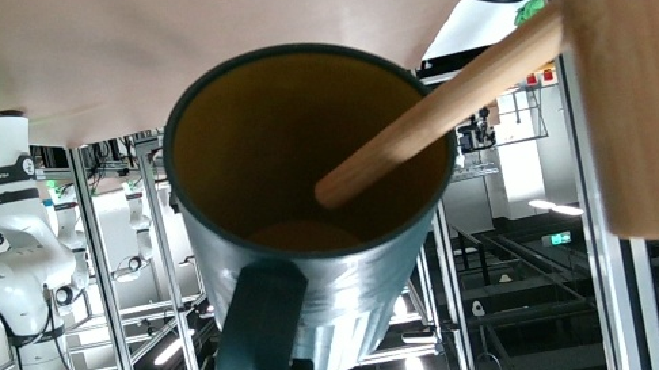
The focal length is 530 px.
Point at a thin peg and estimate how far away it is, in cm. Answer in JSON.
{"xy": [438, 114], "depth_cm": 12.4}
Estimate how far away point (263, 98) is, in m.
0.18
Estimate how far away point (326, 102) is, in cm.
18.5
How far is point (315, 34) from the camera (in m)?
1.03
